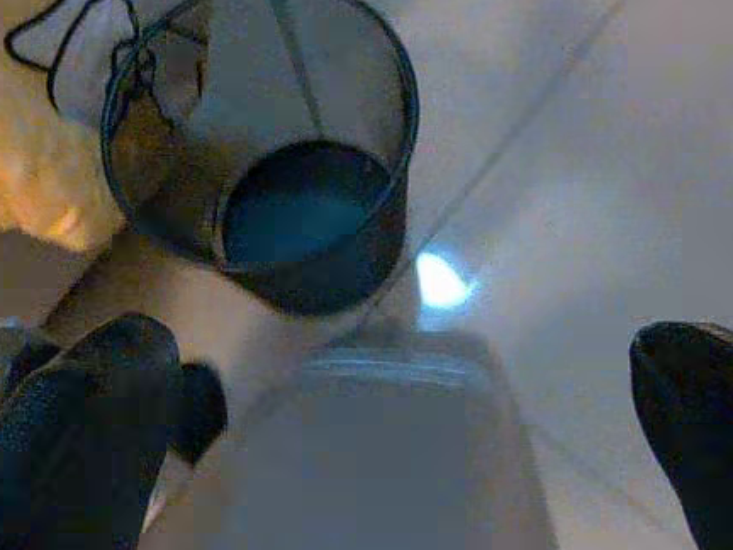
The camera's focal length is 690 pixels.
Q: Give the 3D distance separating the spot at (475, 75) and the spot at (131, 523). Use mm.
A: approx. 713 millimeters
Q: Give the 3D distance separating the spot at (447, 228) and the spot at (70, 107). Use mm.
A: approx. 371 millimeters
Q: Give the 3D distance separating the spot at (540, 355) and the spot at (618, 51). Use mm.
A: approx. 326 millimeters
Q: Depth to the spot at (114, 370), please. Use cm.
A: approx. 8.4 centimeters
